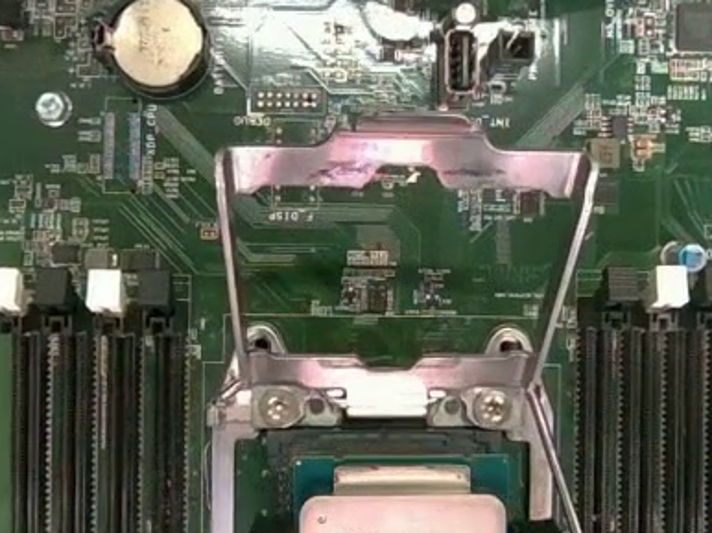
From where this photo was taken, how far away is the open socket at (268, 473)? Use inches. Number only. 6.4
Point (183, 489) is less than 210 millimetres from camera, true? Yes.
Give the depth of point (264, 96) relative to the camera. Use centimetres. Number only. 16.5
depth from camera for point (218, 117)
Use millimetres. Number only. 165
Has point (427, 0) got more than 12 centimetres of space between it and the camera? Yes.
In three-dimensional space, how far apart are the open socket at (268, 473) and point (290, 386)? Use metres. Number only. 0.021
